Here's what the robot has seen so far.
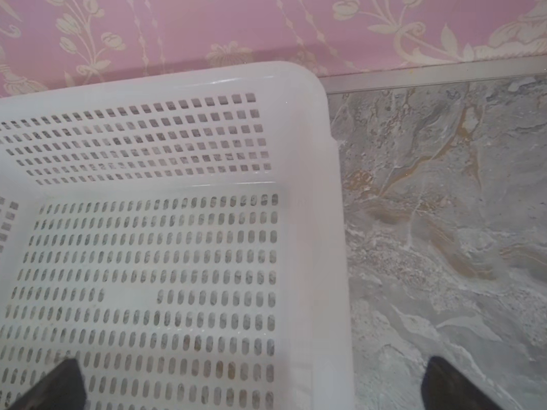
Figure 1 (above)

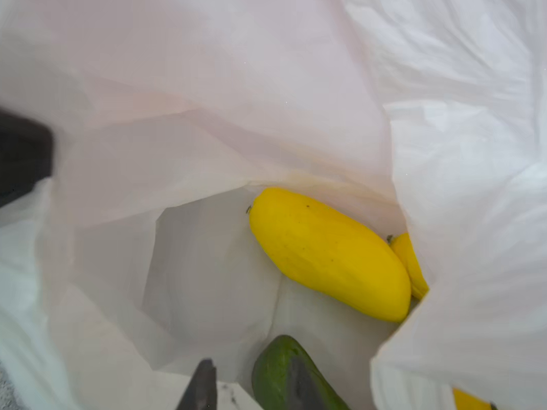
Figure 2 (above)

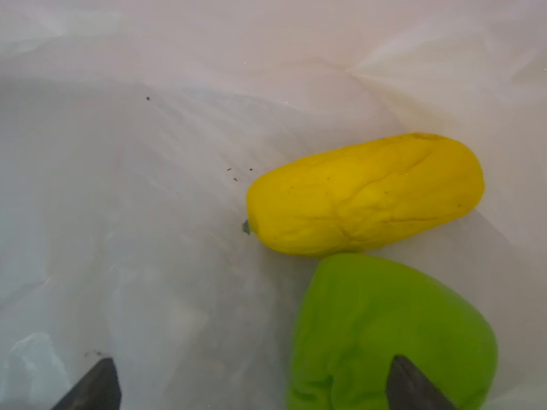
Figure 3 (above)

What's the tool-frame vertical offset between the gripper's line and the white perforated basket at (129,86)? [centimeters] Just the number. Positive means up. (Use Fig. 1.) 2.9
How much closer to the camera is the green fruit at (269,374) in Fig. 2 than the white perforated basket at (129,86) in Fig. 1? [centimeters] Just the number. 6.2
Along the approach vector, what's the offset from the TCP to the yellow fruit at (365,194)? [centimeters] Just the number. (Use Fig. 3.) 7.4
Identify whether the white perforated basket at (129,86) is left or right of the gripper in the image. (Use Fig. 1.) left
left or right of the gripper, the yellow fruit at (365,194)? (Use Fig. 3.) right
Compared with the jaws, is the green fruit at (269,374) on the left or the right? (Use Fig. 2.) right
